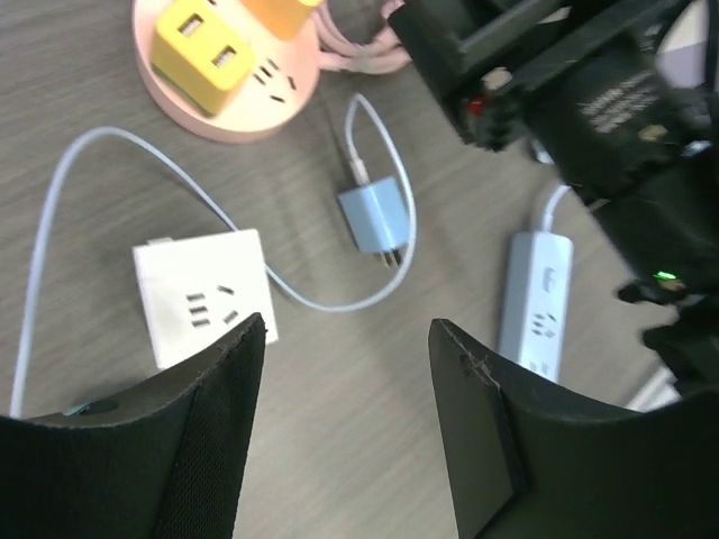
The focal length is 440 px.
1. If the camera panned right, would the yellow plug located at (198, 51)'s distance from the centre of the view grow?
yes
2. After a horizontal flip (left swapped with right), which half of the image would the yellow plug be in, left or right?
right
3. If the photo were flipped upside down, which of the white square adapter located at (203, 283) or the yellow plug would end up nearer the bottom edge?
the yellow plug
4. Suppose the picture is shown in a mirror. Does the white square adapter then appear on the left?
no
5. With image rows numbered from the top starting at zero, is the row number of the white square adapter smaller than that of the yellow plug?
no
